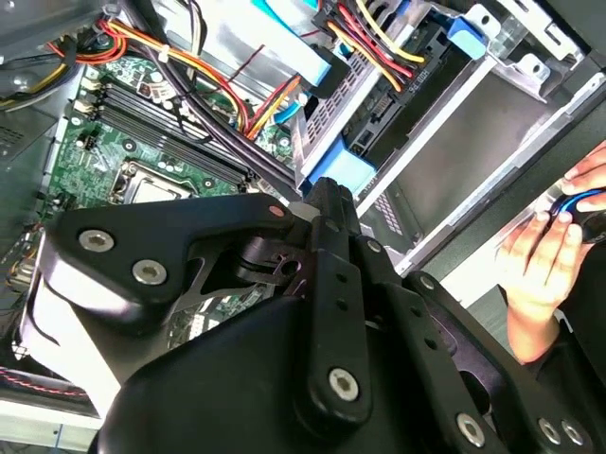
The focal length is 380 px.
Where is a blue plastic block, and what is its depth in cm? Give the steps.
Location: (339, 165)
Opposite edges: (323, 157), (362, 189)
Apparent size = sqrt((362 - 323)^2 + (189 - 157)^2) = 50 px
Actual size ≈ 2.7 cm
Distance from the camera = focal length * actual size / apparent size = 380 * 2.7 / 50 = 20.5 cm
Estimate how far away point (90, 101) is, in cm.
28.6
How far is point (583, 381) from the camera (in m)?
0.51
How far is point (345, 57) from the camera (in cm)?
22.5
